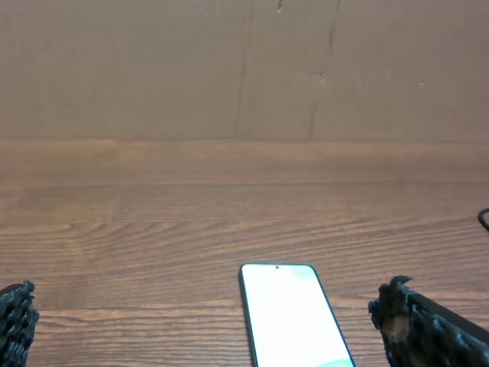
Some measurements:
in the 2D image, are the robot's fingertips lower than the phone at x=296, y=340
No.

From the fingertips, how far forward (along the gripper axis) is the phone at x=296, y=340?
That'd be 117 mm.

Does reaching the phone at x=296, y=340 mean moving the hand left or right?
Going by the photo, right.

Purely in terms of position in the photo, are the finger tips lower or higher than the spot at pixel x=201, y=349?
In the photo, the finger tips appear higher than the spot at pixel x=201, y=349.

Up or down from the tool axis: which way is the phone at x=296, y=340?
Shift down.

